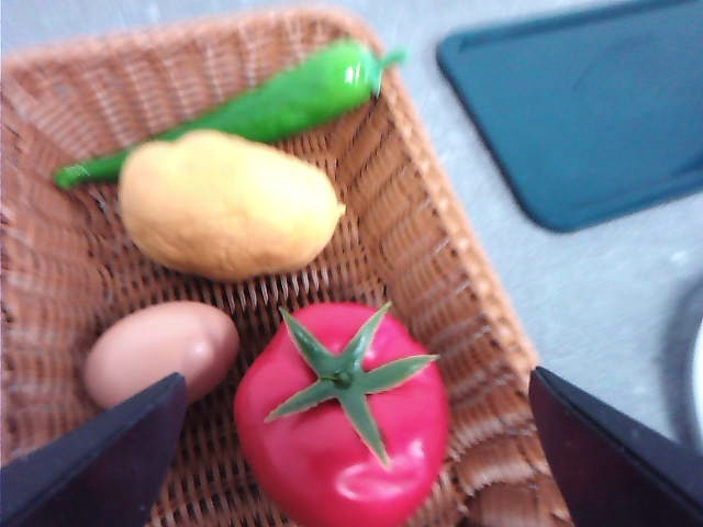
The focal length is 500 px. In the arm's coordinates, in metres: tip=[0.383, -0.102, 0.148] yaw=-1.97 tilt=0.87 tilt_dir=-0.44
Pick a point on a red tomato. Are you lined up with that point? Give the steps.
Red tomato: at (342, 429)
Where the gripper would land if it went straight down: (357, 420)
Offset right in the picture ≈ -0.004 m
Offset up in the picture ≈ -0.003 m
Picture right, in the arm's axes = (cos(yaw), sin(yaw)) = (cos(-1.97), sin(-1.97)) = (-0.389, -0.921)
Picture up, in the arm's axes = (-sin(yaw), cos(yaw)) = (0.921, -0.389)
Move = offset right · picture right + offset up · picture up = -0.004 · (-0.389, -0.921) + (-0.003) · (0.921, -0.389) = (-0.001, 0.005) m
Target = tip + move = (0.383, -0.102) + (-0.001, 0.005) = (0.382, -0.097) m
Distance to move = √((-0.001)² + 0.005²) = 0.005 m
Lined up (within 0.02 m)? 0.005 < 0.02, so yes
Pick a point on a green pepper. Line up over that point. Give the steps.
Green pepper: at (264, 109)
Where the gripper would land if it went straight down: (357, 420)
Offset right in the picture ≈ -0.045 m
Offset up in the picture ≈ 0.153 m
Picture right, in the arm's axes = (cos(yaw), sin(yaw)) = (cos(-1.97), sin(-1.97)) = (-0.389, -0.921)
Picture up, in the arm's axes = (-sin(yaw), cos(yaw)) = (0.921, -0.389)
Move = offset right · picture right + offset up · picture up = -0.045 · (-0.389, -0.921) + 0.153 · (0.921, -0.389) = (0.158, -0.018) m
Target = tip + move = (0.383, -0.102) + (0.158, -0.018) = (0.541, -0.120) m
Distance to move = √(0.158² + (-0.018)²) = 0.159 m
Lined up already (within 0.02 m)? 0.159 ≥ 0.02, so no
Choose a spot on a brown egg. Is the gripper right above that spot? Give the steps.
Brown egg: at (158, 351)
Where the gripper would land if it went straight down: (357, 420)
Offset right in the picture ≈ -0.075 m
Offset up in the picture ≈ 0.031 m
Picture right, in the arm's axes = (cos(yaw), sin(yaw)) = (cos(-1.97), sin(-1.97)) = (-0.389, -0.921)
Picture up, in the arm's axes = (-sin(yaw), cos(yaw)) = (0.921, -0.389)
Move = offset right · picture right + offset up · picture up = -0.075 · (-0.389, -0.921) + 0.031 · (0.921, -0.389) = (0.058, 0.057) m
Target = tip + move = (0.383, -0.102) + (0.058, 0.057) = (0.441, -0.045) m
Distance to move = √(0.058² + 0.057²) = 0.081 m
Lined up (within 0.02 m)? 0.081 ≥ 0.02, so no
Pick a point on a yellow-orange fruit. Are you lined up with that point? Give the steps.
Yellow-orange fruit: at (226, 203)
Where the gripper would land if it went straight down: (357, 420)
Offset right in the picture ≈ -0.052 m
Offset up in the picture ≈ 0.087 m
Picture right, in the arm's axes = (cos(yaw), sin(yaw)) = (cos(-1.97), sin(-1.97)) = (-0.389, -0.921)
Picture up, in the arm's axes = (-sin(yaw), cos(yaw)) = (0.921, -0.389)
Move = offset right · picture right + offset up · picture up = -0.052 · (-0.389, -0.921) + 0.087 · (0.921, -0.389) = (0.100, 0.014) m
Target = tip + move = (0.383, -0.102) + (0.100, 0.014) = (0.483, -0.088) m
Distance to move = √(0.100² + 0.014²) = 0.101 m
Lined up (within 0.02 m)? 0.101 ≥ 0.02, so no
